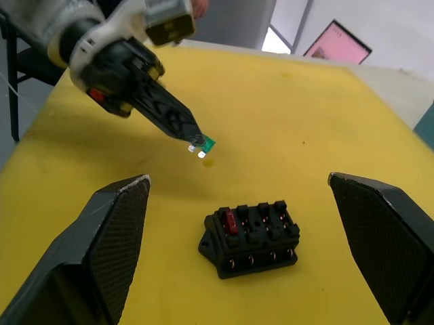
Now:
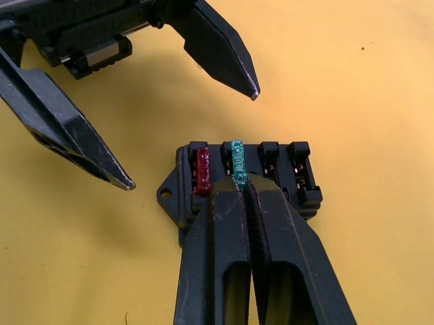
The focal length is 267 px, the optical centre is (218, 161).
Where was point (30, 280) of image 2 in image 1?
[131, 303]
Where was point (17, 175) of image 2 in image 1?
hidden
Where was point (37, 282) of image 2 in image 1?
[136, 303]
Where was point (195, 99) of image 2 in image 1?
[209, 179]
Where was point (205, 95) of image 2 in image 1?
[214, 176]
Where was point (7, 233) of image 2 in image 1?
hidden
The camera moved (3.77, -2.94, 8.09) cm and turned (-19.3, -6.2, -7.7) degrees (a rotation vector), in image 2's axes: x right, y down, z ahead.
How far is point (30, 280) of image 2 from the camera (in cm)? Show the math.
In image 1: (131, 303)
Lens distortion: small
Without the rotation = (131, 303) rotated by (19.3, 6.2, 7.7) degrees = (159, 191)
Shift in x = 159 - 30 = 129 px
Pixels from centre = 159 - 218 = -59 px
Depth = (focal length · move right - pixels from centre · move ahead) / shift = (267 · 3.77 - (-59) · 8.09) / 129 = (1006.59 - (-477.31)) / 129 = 1483.9 / 129 = 11.5 cm
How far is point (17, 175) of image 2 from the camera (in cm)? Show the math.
In image 1: hidden, so can't triangulate
Depth by eye ≈ 12.9 cm
